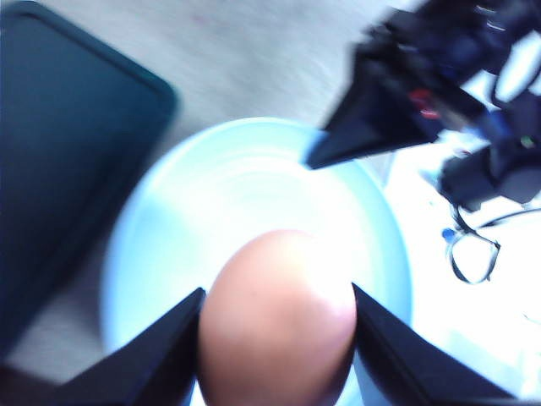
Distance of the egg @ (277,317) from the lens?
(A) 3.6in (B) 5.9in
A
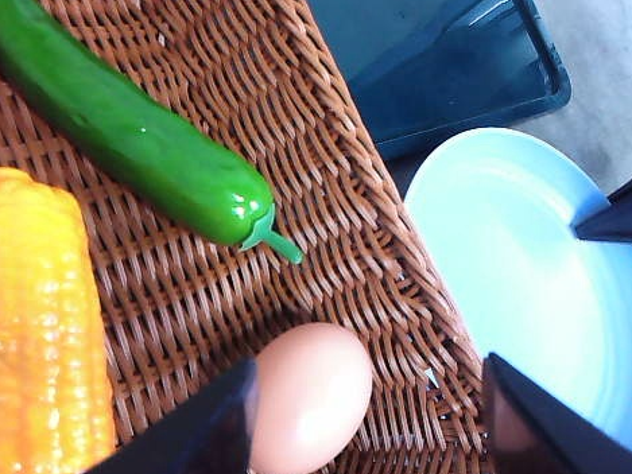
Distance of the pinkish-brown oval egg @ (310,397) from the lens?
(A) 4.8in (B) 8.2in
B
